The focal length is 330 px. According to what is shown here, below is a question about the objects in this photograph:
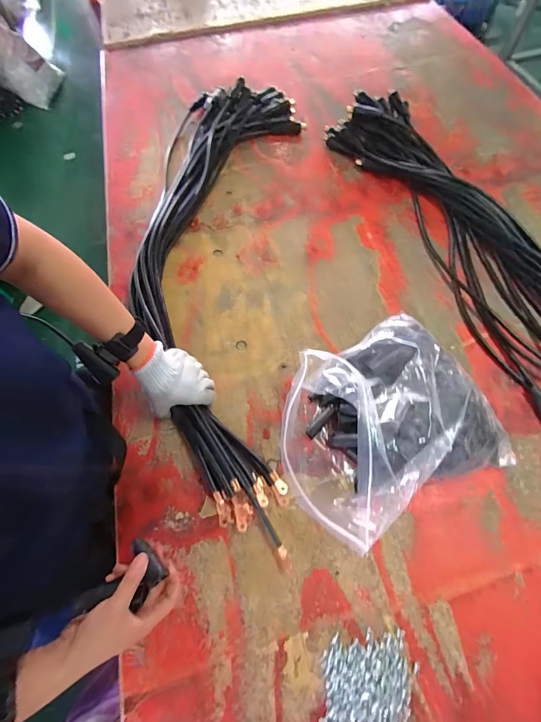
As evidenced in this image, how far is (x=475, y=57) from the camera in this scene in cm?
104.9

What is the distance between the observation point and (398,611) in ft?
1.473

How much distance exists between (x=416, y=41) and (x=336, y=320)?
1.208 metres

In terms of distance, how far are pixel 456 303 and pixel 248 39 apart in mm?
1222

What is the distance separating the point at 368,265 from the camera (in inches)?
28.39

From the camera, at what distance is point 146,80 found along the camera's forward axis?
1.093m

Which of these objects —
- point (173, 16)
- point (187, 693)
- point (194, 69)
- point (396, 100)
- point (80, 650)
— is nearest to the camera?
point (80, 650)

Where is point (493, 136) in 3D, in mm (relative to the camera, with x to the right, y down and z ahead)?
(588, -590, 870)

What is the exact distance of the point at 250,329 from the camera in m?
0.646

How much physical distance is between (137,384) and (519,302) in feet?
2.499

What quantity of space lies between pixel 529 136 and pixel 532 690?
114.2cm

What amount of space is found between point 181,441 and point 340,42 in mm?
1401

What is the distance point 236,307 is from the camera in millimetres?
670

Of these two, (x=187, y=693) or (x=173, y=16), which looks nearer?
(x=187, y=693)

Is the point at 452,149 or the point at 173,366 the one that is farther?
the point at 452,149

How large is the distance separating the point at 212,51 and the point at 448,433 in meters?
1.424

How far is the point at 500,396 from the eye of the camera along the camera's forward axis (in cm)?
57.9

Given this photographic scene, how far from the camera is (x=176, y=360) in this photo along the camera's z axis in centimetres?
51.7

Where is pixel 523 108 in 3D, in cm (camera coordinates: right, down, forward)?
(68.3, -68.2, 89.2)

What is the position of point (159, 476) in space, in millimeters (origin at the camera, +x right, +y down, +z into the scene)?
(-182, 189, 540)

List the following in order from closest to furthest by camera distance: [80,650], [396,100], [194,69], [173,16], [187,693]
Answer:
1. [80,650]
2. [187,693]
3. [396,100]
4. [194,69]
5. [173,16]

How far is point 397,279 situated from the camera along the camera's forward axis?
0.694 meters

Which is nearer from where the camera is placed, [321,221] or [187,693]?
[187,693]
